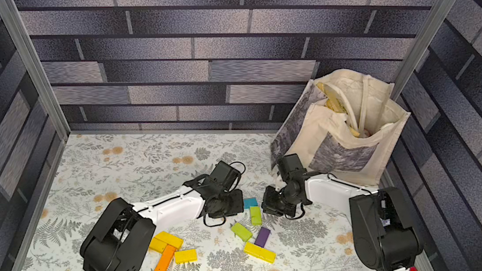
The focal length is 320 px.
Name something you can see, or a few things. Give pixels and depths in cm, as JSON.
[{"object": "cream canvas tote bag", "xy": [337, 124], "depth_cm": 88.9}, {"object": "small yellow block", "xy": [189, 255], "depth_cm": 92.1}, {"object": "orange block", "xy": [160, 269], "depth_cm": 89.0}]
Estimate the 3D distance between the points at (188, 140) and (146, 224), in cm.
71.4
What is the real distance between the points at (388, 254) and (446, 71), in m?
0.658
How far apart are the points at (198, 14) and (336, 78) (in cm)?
49.9
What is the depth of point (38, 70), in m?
1.029
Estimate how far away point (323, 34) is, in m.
0.973
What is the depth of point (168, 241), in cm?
94.7
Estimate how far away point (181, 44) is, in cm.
100.5
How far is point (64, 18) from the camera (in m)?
0.933
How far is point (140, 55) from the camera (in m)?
1.027
